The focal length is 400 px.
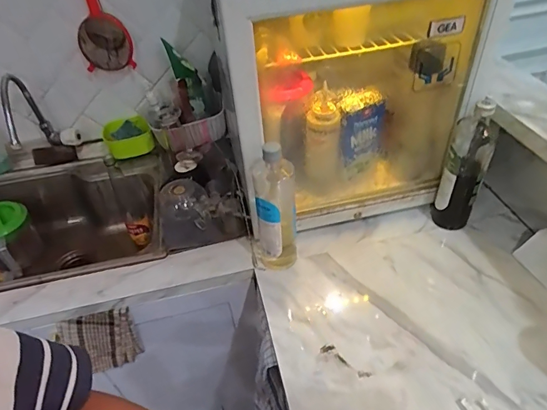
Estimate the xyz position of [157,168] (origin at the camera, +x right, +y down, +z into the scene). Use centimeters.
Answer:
(-31.2, -9.9, 107.4)

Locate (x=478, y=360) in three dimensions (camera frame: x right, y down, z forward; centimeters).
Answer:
(32.4, 24.5, 63.3)

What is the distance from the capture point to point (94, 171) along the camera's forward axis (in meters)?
1.098

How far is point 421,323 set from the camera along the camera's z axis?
69.2cm

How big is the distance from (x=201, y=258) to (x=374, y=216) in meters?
0.375

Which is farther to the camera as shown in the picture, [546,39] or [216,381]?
[546,39]

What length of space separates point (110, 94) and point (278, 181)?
70.4 centimetres

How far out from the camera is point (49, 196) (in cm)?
112.4

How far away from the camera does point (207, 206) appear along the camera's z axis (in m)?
0.887

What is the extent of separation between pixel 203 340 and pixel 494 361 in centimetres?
60.2

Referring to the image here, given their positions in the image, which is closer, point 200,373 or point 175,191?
point 175,191

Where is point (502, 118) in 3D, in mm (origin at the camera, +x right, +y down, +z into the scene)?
(385, -145, 674)

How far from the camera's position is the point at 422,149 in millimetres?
829

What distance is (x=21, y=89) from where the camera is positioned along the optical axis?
1029mm

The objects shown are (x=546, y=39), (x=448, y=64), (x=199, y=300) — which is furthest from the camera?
(x=546, y=39)

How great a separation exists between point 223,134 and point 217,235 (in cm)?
36.8

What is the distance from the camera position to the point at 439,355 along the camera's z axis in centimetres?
64.5

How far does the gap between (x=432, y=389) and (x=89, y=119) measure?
1063 mm

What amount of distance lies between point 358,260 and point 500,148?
38.8 cm

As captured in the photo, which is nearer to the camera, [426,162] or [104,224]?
[426,162]

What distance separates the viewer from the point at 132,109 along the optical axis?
44.82 inches

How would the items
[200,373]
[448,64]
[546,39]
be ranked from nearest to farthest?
[448,64]
[200,373]
[546,39]

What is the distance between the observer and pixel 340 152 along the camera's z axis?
2.626 ft
